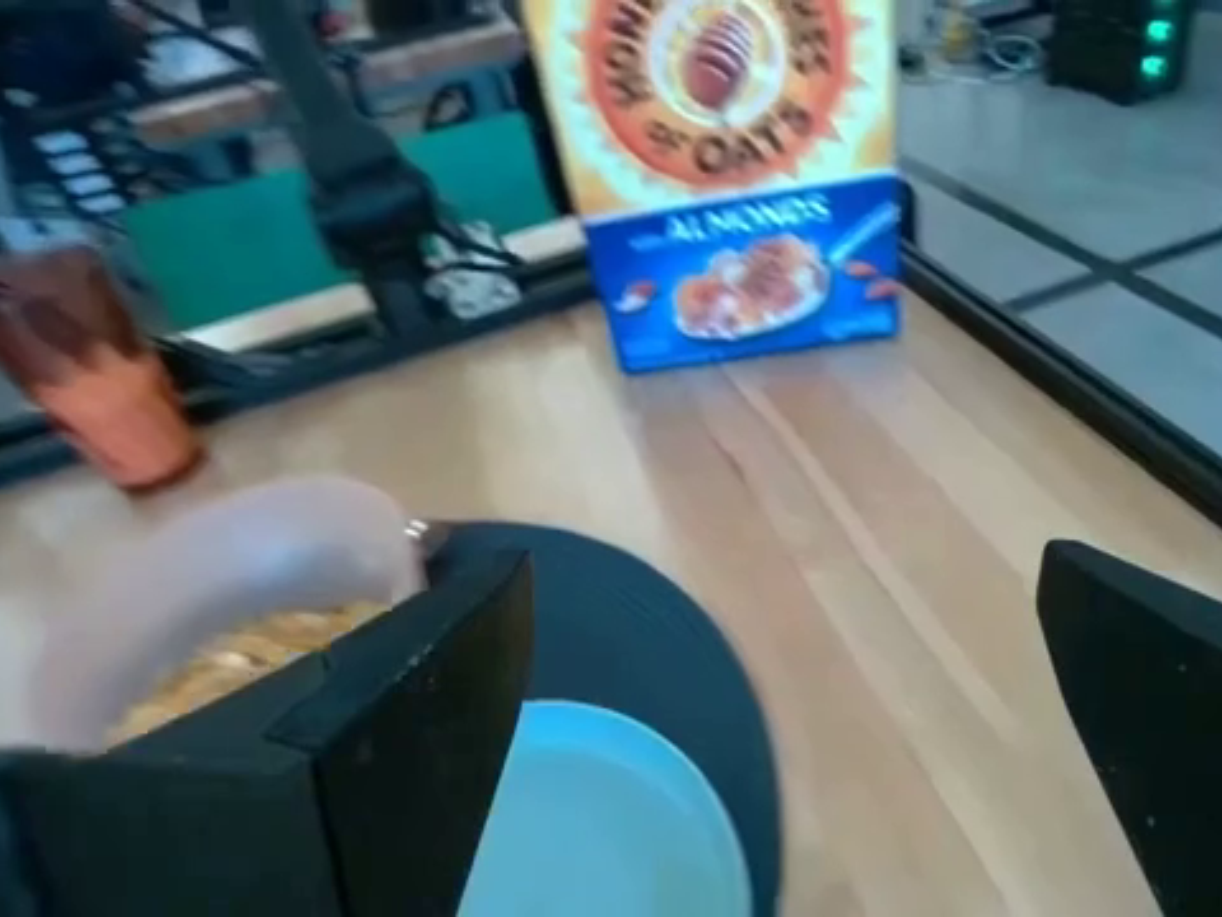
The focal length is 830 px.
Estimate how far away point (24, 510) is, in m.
0.600
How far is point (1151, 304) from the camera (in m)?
2.083
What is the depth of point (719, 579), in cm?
43.2
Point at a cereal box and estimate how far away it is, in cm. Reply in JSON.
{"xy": [716, 98], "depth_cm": 48.4}
